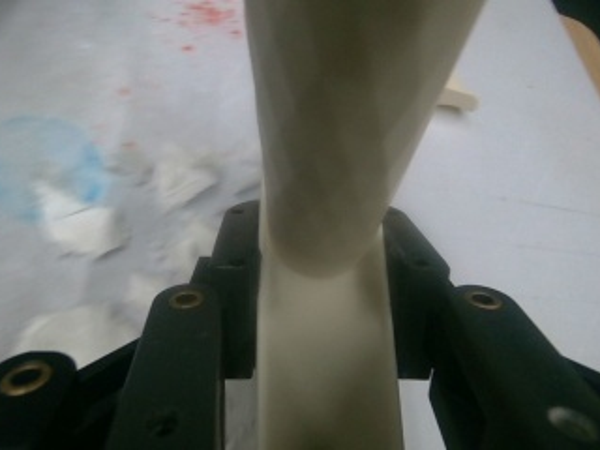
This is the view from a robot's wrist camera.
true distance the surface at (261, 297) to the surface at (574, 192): 273mm
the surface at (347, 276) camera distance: 87mm
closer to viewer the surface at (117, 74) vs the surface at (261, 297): the surface at (261, 297)
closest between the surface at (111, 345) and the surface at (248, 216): the surface at (248, 216)
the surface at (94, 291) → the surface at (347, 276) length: 96mm
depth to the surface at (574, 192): 277mm
